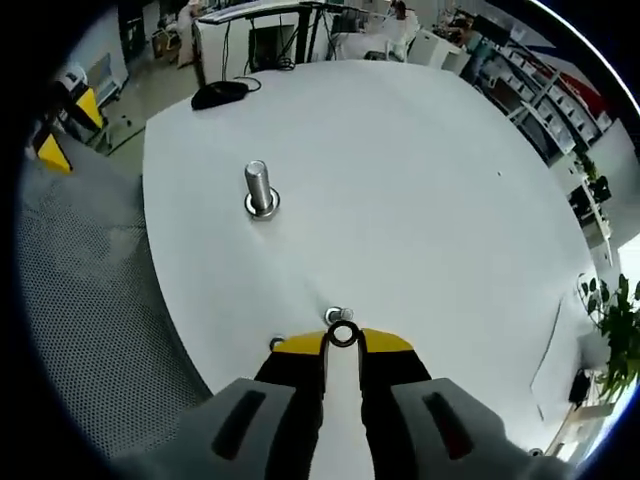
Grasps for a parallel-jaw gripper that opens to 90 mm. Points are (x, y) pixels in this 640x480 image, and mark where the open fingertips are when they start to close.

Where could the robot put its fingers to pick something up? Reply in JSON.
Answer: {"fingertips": [[238, 196], [281, 185]]}

